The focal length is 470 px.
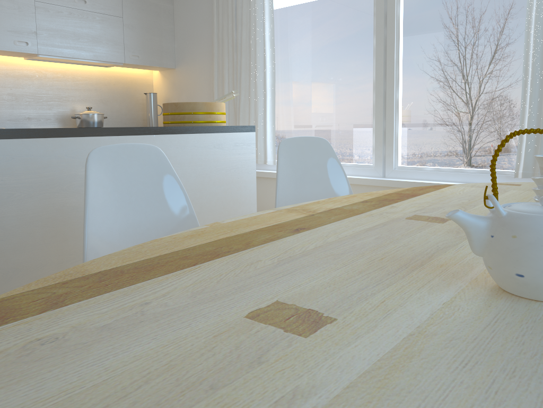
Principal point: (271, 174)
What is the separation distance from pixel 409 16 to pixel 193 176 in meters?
1.98

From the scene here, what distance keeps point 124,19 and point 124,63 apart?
40cm

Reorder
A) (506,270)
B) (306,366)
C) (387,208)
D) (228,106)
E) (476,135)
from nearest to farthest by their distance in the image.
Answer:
(306,366)
(506,270)
(387,208)
(476,135)
(228,106)

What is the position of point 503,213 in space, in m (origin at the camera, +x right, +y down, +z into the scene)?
(0.29, 0.05, 0.59)

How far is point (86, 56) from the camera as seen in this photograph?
13.5 feet

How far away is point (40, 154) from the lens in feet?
6.18

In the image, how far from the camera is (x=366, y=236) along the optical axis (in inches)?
36.4

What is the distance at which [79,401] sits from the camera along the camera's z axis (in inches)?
14.9

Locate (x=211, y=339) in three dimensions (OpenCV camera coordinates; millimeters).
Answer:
(-63, 171, 488)

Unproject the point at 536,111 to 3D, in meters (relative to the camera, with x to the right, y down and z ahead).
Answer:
(1.55, -0.37, 2.74)

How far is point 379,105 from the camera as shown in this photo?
3513mm

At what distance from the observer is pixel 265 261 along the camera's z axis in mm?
763

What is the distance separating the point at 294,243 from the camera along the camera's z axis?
88cm

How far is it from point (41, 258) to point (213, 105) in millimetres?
1246

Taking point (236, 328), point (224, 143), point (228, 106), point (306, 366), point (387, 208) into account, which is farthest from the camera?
point (228, 106)

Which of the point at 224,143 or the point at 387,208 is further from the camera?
the point at 224,143

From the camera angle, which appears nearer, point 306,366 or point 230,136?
point 306,366

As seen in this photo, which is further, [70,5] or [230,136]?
[70,5]

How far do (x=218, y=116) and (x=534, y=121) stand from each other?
72.7 inches

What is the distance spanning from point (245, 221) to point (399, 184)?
2466 mm

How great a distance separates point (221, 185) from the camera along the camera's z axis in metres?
2.68

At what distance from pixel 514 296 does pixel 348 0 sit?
340cm

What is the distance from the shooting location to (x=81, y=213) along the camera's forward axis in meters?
2.03
